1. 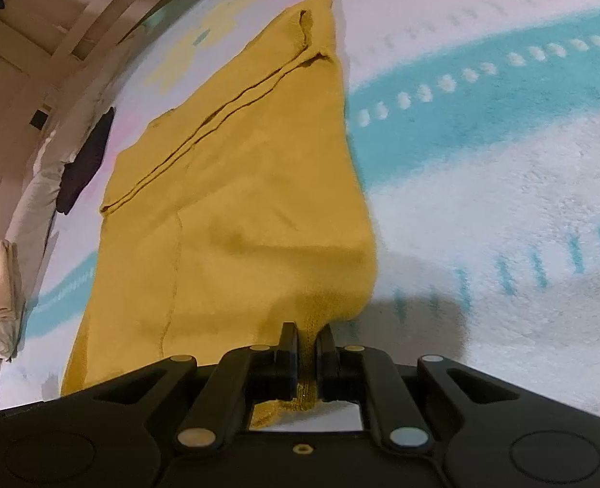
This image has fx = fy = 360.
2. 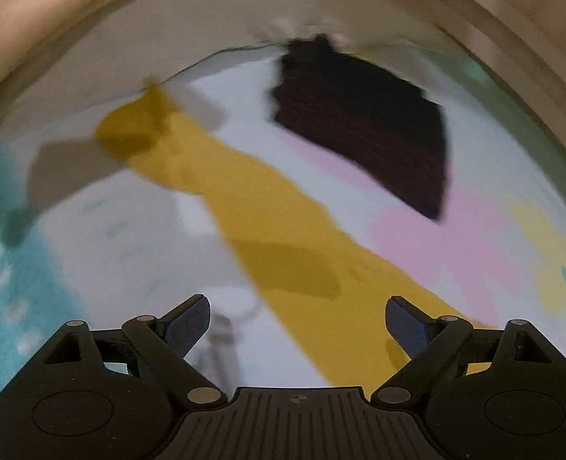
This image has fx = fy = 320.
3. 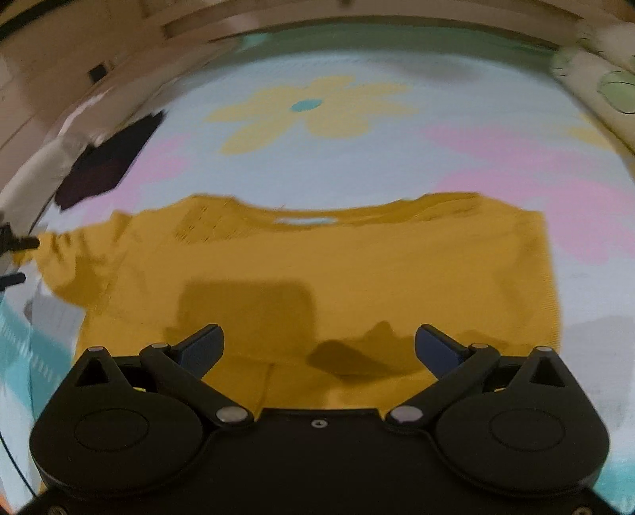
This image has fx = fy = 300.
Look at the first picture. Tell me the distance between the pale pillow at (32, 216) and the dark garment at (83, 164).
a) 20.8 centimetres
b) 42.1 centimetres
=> a)
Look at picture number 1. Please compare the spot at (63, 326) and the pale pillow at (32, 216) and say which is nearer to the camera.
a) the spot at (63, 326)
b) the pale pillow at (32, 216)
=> a)
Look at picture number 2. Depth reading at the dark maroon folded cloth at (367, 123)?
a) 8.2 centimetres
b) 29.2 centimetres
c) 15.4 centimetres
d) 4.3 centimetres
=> b)
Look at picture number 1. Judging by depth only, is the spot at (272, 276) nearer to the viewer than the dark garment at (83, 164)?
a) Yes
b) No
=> a)
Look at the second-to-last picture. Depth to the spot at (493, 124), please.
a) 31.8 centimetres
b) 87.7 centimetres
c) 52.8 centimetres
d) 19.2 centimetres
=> c)
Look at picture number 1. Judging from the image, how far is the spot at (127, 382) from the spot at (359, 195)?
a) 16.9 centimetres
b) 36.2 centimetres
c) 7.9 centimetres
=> a)
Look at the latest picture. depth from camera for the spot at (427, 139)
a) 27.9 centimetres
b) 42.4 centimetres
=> a)
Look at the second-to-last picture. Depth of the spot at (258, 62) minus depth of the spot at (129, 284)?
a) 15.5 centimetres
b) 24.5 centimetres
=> a)
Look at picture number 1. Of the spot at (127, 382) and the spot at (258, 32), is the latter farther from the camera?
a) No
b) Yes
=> b)
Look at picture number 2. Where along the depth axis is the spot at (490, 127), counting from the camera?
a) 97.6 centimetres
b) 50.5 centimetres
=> b)
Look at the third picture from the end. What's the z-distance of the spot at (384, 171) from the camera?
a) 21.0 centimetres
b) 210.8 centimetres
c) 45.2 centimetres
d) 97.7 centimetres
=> a)
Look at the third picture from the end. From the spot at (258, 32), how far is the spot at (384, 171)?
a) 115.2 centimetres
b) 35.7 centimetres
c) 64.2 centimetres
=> b)
